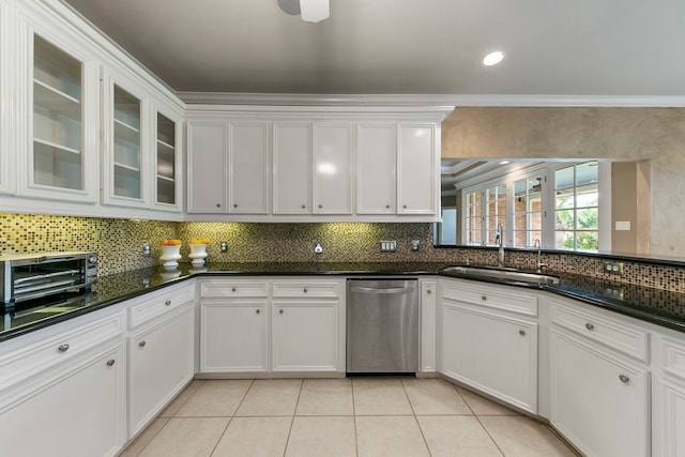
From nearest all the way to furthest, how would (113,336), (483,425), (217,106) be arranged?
(113,336), (483,425), (217,106)

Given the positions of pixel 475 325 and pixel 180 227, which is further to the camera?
pixel 180 227

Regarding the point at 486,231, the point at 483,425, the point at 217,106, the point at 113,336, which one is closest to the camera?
the point at 113,336

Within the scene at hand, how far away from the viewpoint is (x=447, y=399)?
219cm

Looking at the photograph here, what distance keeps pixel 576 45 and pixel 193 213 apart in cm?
357

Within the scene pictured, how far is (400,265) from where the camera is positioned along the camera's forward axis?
2824mm

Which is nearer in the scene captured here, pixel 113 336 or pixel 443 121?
pixel 113 336

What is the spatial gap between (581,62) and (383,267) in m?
2.50

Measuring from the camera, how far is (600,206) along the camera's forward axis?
3.70 metres

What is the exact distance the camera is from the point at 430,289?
8.16 ft

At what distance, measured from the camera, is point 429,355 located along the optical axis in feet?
8.14

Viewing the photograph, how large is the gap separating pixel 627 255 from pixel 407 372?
1.85 m

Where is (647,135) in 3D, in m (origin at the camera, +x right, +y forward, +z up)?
(3.33, 3.12, 1.02)

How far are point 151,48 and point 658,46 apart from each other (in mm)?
4114

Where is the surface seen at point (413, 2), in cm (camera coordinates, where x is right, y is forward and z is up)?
(47, 187, 149)

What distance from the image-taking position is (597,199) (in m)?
3.74

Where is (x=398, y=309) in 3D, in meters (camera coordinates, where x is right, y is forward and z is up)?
(0.48, 2.45, -0.70)

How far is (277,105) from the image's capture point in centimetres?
293

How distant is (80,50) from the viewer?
1569 millimetres

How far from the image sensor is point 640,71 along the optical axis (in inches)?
103

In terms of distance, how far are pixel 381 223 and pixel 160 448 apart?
2419mm

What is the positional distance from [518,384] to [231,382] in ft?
7.28

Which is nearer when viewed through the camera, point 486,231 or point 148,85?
point 148,85
